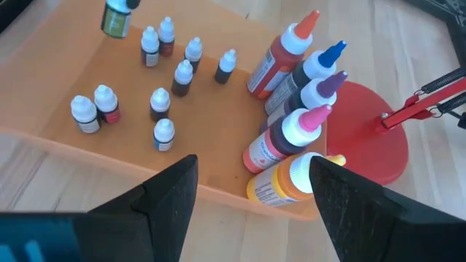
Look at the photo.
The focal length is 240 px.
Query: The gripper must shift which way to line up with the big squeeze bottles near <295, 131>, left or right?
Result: Right.
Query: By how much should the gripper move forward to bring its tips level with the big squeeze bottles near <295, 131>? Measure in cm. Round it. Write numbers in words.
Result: Seven centimetres.
